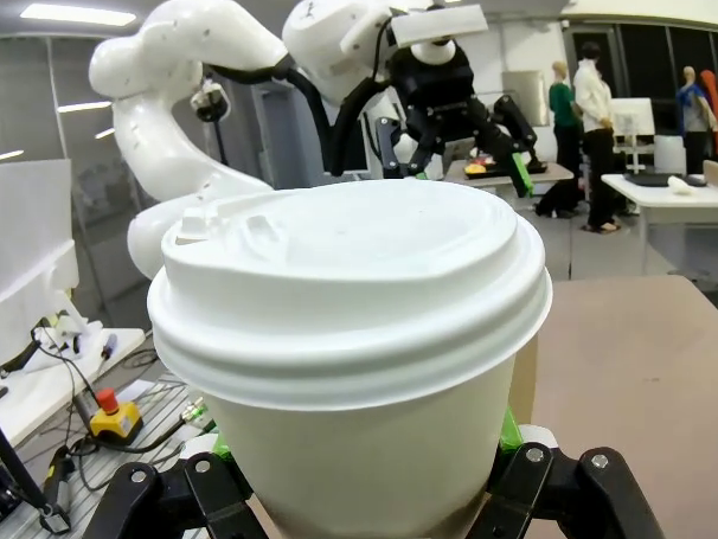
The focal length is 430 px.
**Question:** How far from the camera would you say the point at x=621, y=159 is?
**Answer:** 4.1 m.

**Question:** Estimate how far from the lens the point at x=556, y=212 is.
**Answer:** 4.4 m.

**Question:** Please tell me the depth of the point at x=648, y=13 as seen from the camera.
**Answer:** 4.3 m.

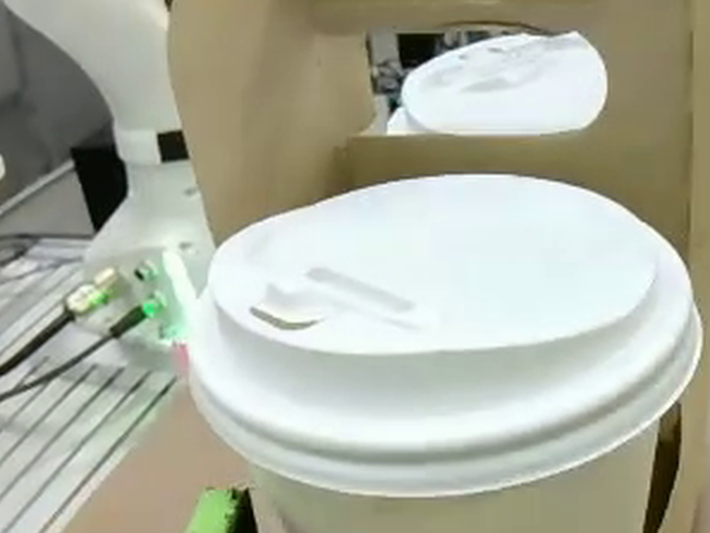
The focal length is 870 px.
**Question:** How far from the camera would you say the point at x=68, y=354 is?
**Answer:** 0.8 m.

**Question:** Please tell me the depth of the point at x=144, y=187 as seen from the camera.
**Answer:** 0.7 m.

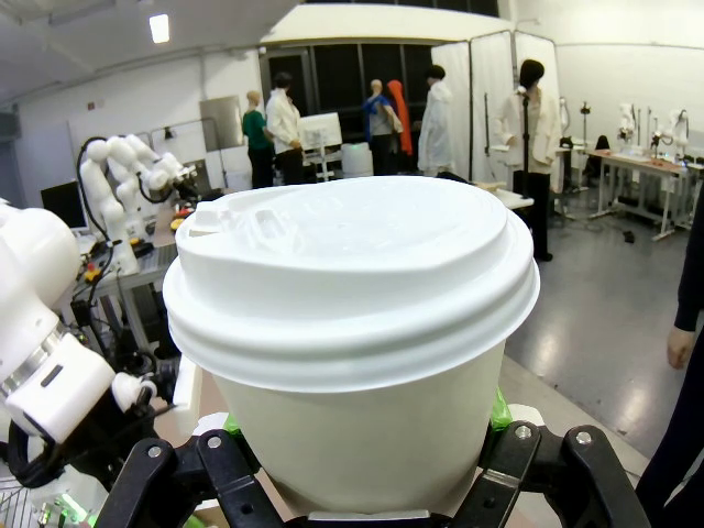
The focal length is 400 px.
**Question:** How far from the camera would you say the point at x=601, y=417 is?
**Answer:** 1.6 m.

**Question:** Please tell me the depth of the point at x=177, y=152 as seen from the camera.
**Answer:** 5.6 m.

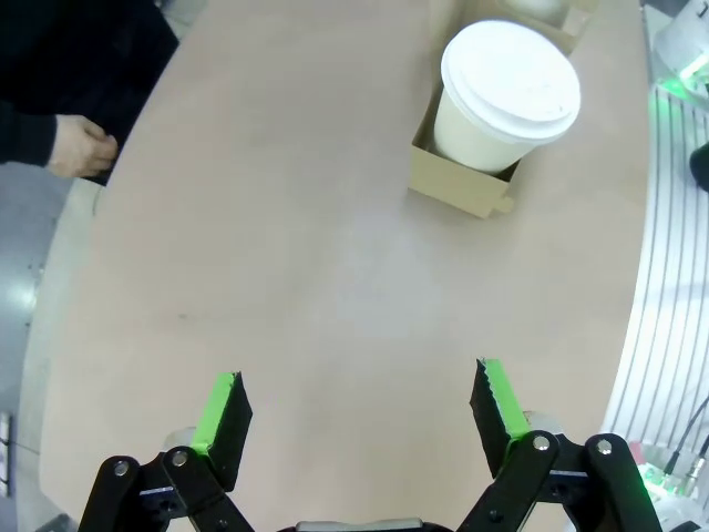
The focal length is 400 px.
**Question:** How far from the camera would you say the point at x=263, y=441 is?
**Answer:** 0.4 m.

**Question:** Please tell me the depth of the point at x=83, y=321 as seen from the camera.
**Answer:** 0.4 m.

